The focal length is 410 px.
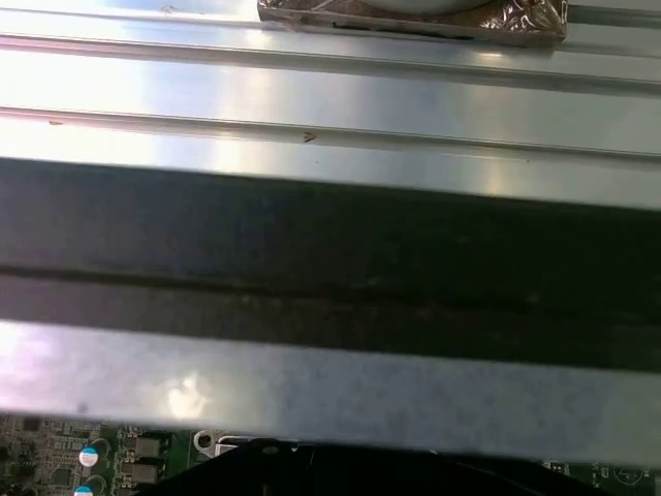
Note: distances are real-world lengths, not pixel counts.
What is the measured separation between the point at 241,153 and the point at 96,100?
0.265 ft

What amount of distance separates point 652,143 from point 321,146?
0.562ft

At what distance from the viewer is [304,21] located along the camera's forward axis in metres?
0.213

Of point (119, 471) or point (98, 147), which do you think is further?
point (98, 147)

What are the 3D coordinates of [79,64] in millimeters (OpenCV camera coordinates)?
(-132, -99, 214)

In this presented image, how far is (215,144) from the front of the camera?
0.213 meters

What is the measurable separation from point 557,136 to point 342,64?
0.390 ft

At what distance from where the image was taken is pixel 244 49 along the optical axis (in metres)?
0.215

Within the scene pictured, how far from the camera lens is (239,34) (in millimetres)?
217

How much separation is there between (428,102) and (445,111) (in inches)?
0.40

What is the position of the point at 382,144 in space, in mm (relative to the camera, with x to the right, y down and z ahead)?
(29, -57, 215)

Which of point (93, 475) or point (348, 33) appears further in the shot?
point (348, 33)

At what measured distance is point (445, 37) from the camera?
0.216 m

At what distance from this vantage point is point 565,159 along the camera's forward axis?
0.213 metres

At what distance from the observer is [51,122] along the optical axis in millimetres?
213

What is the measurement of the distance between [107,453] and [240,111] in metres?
0.170

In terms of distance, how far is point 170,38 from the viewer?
216 mm

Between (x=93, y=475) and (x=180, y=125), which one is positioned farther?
(x=180, y=125)

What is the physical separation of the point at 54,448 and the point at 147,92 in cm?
17.4

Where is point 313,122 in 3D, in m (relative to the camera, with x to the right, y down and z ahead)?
(-0.008, -0.068, 0.213)

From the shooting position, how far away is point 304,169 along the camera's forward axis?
212mm
